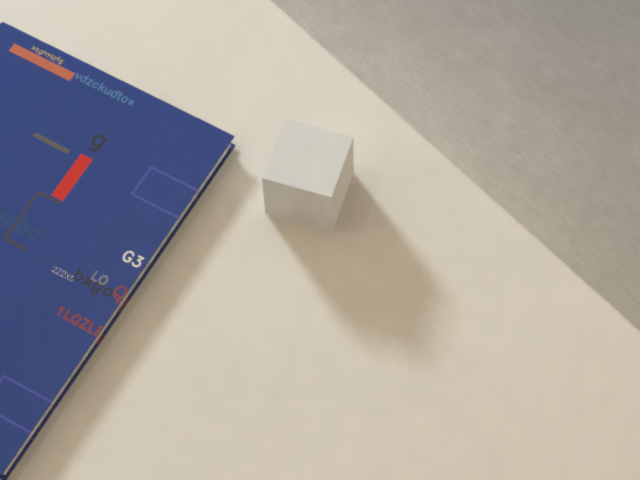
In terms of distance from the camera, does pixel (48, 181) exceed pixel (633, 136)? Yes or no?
No
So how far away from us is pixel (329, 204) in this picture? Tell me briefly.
The estimated depth of pixel (329, 204) from the camera is 0.871 meters.
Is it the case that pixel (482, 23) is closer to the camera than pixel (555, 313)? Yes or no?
No
